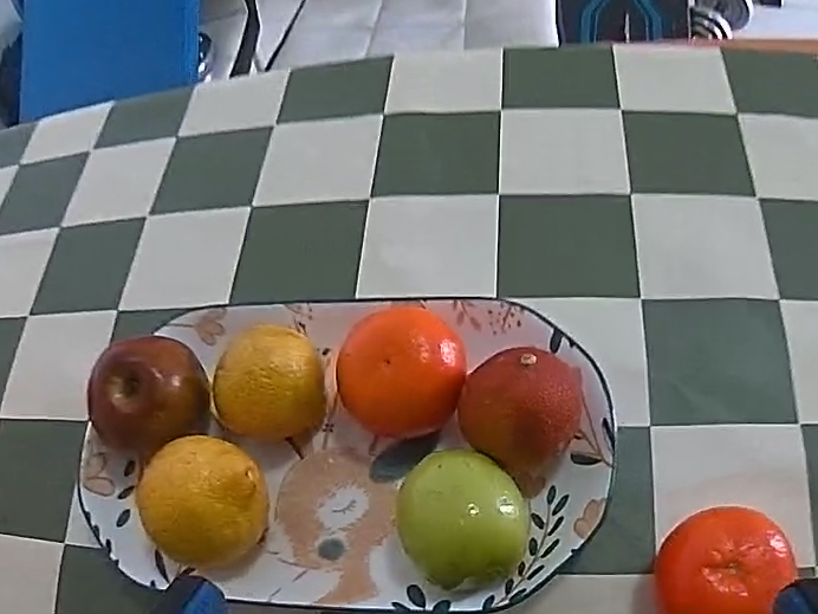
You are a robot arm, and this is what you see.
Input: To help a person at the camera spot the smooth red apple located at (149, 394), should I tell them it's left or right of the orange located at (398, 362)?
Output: Left.
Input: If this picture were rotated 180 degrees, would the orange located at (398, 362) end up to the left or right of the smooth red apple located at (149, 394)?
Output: Left.
